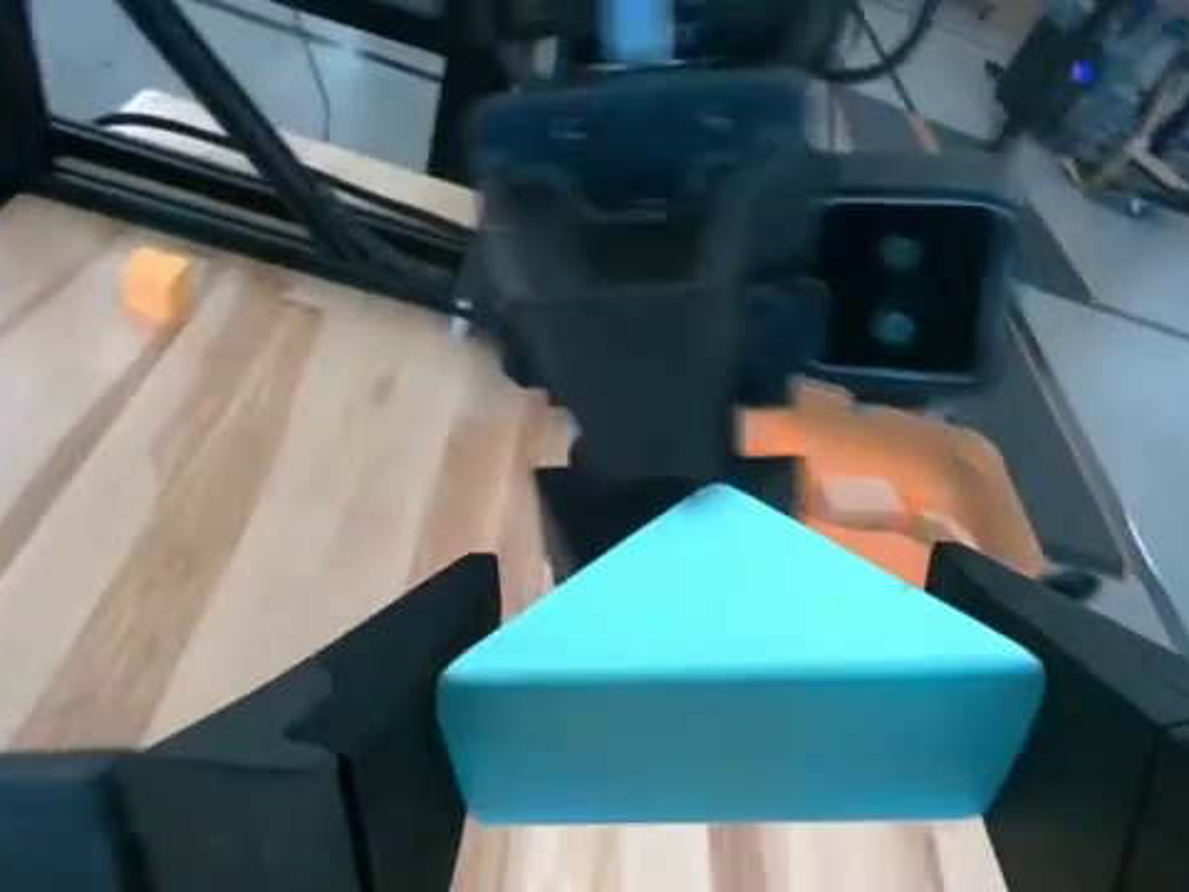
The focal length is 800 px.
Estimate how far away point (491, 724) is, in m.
0.077
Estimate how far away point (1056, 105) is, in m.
4.804
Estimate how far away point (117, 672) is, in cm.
35.7
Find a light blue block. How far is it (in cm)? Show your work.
Pixel: (731, 682)
Opposite edges: (461, 656), (1023, 651)
Size in the image = √((1023 - 461)² + (656 - 651)²) = 562 px
Actual size ≈ 5.4 cm
Distance = focal length · actual size / size in the image = 800 · 5.4 / 562 = 7.7 cm
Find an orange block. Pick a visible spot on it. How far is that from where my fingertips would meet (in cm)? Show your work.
Where the fingertips would meet: at (693, 589), depth ≈ 10.9 cm
Orange block: at (157, 268), depth ≈ 49.8 cm
Forward = object depth - fingertip depth = 49.8 - 10.9 = 38.9 cm
Right of the fingertips ≈ -29.8 cm
Down from the fingertips ≈ -13.4 cm
Distance = √(forward² + right² + down²) = √(38.9² + (-29.8)² + (-13.4)²) = 50.8 cm
